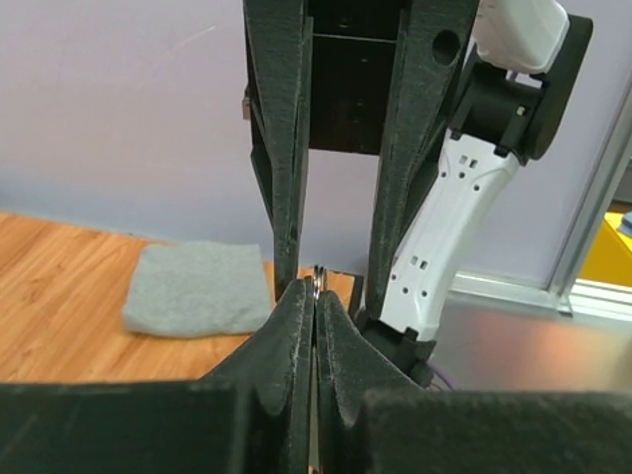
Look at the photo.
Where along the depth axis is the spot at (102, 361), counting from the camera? Estimated at 0.635 m.
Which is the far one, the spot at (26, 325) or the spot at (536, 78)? The more distant is the spot at (26, 325).
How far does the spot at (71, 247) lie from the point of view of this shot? Looks like 0.813 m.
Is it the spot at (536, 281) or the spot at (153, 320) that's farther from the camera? The spot at (536, 281) is the more distant one.
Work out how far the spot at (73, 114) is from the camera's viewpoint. Around 0.816 m.
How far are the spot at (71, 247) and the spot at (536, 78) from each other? approx 0.693 m
